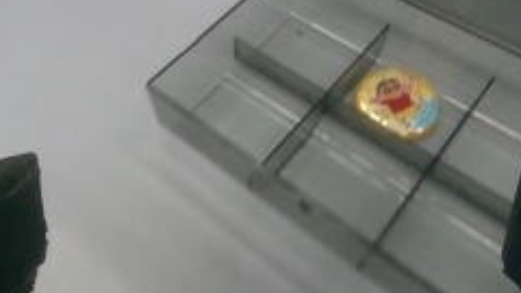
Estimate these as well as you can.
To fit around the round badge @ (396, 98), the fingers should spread 0.044m.
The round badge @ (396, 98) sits 0.253m from the camera.
